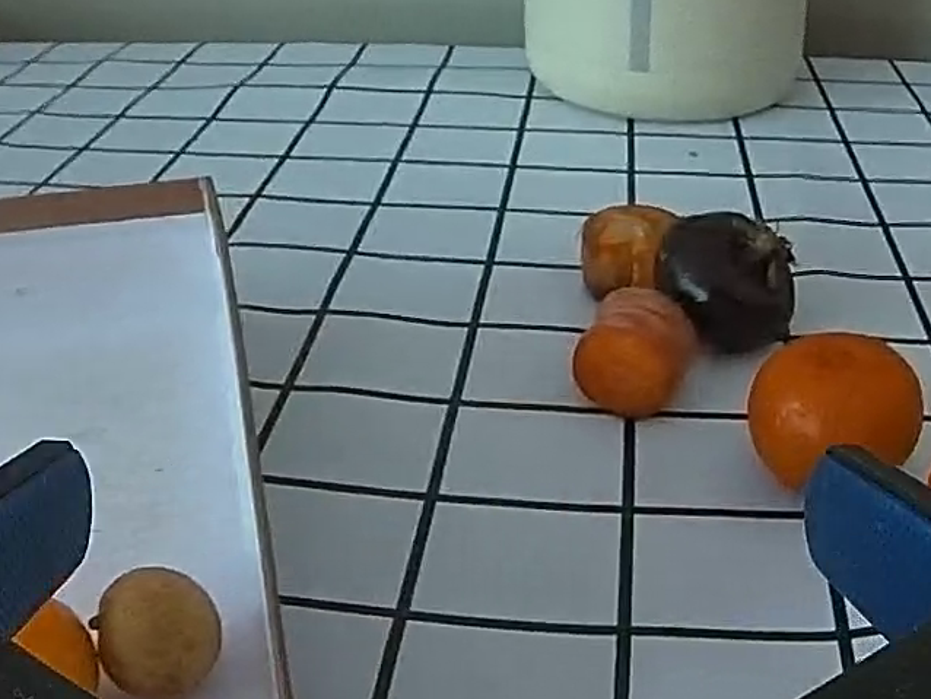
Someone meant to say 'the right one' of the dark fruit at (724, 264) and the small tan fruit at (156, 620), as the camera sees them, but said 'the left one' by mistake. Which did they intend, the small tan fruit at (156, 620) or the dark fruit at (724, 264)? The dark fruit.
Would someone who claims the dark fruit at (724, 264) lies left of the image centre be mistaken? Yes.
With focus locked on the small tan fruit at (156, 620), does the dark fruit at (724, 264) sit behind the focus or in front of the focus? Behind the focus.
